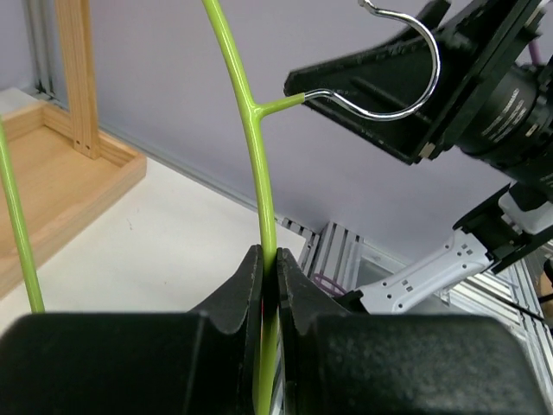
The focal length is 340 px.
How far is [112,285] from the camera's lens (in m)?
0.503

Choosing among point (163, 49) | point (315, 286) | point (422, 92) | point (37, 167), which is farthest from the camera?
point (163, 49)

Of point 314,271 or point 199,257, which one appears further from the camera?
point 314,271

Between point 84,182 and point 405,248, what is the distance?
0.670 m

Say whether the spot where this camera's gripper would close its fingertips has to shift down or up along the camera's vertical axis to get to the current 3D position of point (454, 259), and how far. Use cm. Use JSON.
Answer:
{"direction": "down", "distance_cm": 4.8}

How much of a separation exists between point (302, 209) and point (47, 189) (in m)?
0.494

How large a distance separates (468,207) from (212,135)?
541 millimetres

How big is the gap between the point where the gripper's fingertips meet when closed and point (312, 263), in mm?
553

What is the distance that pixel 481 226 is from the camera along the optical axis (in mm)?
473

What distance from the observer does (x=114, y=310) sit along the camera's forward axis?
48.0 centimetres

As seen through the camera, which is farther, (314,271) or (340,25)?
(314,271)

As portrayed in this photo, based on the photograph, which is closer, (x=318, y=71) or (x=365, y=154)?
(x=318, y=71)

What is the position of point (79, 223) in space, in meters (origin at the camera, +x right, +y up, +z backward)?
(-0.312, -0.020, -0.525)

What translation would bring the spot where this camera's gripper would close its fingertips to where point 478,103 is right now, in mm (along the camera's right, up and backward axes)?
(110, 77, -30)

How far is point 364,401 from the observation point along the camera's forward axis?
0.029 m

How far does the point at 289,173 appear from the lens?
728mm

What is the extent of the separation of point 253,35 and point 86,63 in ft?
0.891

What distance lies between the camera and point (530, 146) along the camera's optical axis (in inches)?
8.16

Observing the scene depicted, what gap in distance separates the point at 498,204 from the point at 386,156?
9.02 inches

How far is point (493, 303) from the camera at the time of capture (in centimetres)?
78.5

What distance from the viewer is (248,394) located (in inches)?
2.70

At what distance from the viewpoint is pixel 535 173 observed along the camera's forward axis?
221mm

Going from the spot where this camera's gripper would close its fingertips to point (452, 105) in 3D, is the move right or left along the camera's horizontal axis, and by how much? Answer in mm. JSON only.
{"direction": "right", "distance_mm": 92}

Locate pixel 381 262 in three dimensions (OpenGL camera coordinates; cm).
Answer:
(23.0, -11.5, -74.7)

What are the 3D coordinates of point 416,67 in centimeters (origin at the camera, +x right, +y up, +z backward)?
(7.3, 7.5, -17.5)

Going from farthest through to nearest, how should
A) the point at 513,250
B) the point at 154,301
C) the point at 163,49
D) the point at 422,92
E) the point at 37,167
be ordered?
the point at 163,49, the point at 37,167, the point at 154,301, the point at 513,250, the point at 422,92

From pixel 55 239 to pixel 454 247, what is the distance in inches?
22.52
